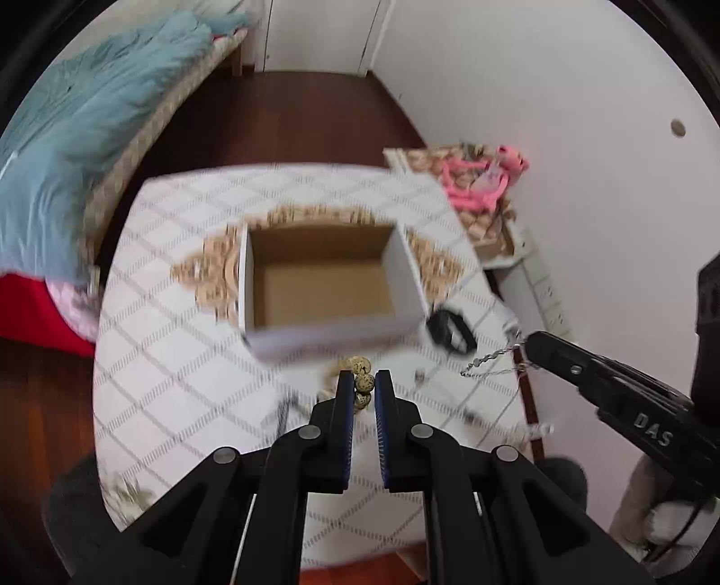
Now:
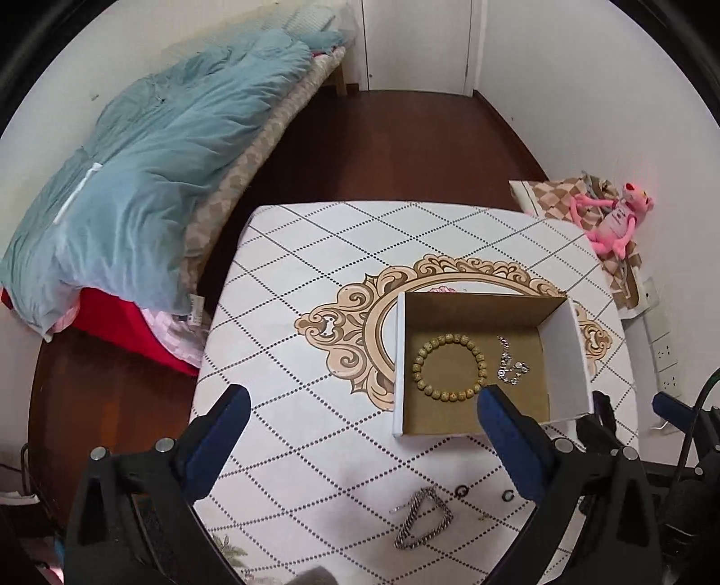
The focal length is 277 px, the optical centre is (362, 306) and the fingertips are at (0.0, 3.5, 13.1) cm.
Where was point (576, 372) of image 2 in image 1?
[409, 283]
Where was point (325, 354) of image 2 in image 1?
[194, 293]
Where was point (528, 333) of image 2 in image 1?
[371, 261]
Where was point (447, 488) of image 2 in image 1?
[309, 395]
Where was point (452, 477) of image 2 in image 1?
[311, 384]
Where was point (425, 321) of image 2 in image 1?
[274, 255]
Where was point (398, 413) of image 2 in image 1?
[240, 317]
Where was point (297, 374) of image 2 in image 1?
[172, 312]
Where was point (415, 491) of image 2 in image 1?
[281, 401]
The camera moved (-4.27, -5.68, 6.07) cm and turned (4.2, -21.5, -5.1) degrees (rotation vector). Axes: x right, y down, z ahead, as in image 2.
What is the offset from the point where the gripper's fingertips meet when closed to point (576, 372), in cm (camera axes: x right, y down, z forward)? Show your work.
Match in image 1: (409, 283)
Lens distortion: too large to triangulate
Estimated depth ≈ 20.1 cm
Right of the camera ≈ 20.5 cm
Down from the camera ≈ 6.4 cm
From the fingertips = (right, down, depth) - fingertips = (20.5, 6.4, 20.1) - (0.0, 3.5, 13.1) = (20.5, 2.9, 7.0) cm
Between the fingers? no
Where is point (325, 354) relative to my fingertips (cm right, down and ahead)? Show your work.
Match in image 1: (194, 293)
Lens distortion: too large to triangulate
Estimated depth ≈ 29.0 cm
Right of the camera ≈ -3.9 cm
Down from the camera ≈ 5.2 cm
From the fingertips = (right, down, depth) - fingertips = (-3.9, 5.2, 29.0) - (0.0, 3.5, 13.1) = (-3.9, 1.7, 15.9) cm
Between the fingers? no
